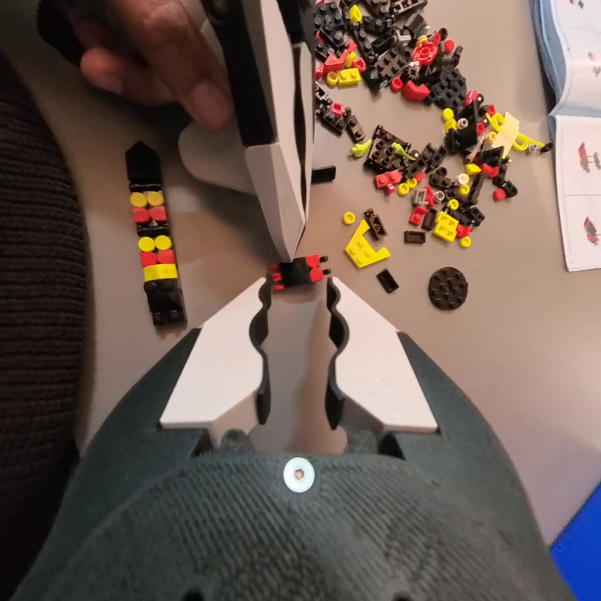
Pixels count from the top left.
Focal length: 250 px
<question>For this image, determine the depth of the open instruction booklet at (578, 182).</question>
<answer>22.1 cm</answer>
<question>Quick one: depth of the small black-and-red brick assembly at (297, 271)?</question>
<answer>15.3 cm</answer>
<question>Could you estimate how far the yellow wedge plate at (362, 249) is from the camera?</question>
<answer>17.2 cm</answer>
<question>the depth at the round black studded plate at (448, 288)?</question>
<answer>18.7 cm</answer>
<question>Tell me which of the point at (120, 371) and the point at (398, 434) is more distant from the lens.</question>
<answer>the point at (120, 371)</answer>
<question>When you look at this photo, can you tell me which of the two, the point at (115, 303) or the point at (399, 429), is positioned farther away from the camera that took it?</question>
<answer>the point at (115, 303)</answer>
